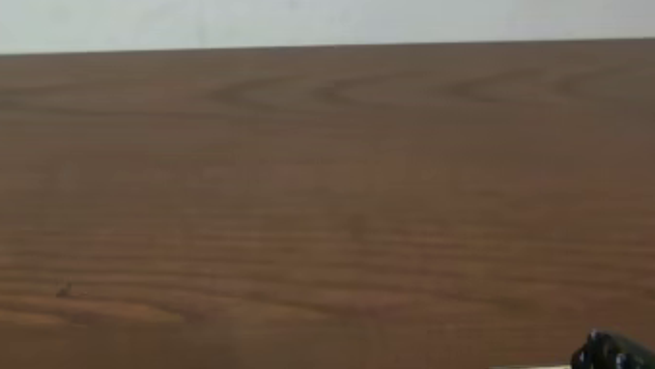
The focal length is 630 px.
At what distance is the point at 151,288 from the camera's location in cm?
33.9

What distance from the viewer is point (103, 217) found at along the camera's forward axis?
1.273 ft

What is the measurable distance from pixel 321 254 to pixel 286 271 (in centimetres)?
2.4

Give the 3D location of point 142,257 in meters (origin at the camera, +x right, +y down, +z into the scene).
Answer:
(-0.108, 0.042, 0.359)

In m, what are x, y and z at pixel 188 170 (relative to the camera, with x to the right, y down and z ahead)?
(-0.097, -0.009, 0.431)

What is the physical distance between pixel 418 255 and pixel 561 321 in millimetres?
80

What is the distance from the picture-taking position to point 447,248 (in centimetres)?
37.3

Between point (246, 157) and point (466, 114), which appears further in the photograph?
point (466, 114)

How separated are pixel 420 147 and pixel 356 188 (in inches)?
2.78

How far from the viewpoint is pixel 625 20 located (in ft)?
2.060

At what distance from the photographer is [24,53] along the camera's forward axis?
0.585 metres

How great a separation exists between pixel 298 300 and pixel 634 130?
0.307m

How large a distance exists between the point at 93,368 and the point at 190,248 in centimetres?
9.2

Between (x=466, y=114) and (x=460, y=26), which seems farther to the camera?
(x=460, y=26)

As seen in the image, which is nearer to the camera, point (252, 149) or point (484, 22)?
point (252, 149)

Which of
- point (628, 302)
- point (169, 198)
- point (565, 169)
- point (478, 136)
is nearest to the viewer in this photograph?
point (628, 302)

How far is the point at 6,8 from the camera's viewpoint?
56.1 cm

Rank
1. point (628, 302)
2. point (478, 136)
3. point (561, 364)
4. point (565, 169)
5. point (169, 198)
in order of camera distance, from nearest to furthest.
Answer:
point (561, 364) < point (628, 302) < point (169, 198) < point (565, 169) < point (478, 136)

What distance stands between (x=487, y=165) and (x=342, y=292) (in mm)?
162

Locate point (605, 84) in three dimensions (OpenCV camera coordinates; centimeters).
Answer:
(23.6, -8.6, 55.0)

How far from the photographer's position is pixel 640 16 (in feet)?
2.057

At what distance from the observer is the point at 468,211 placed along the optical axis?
401mm

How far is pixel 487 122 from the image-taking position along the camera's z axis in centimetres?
49.4
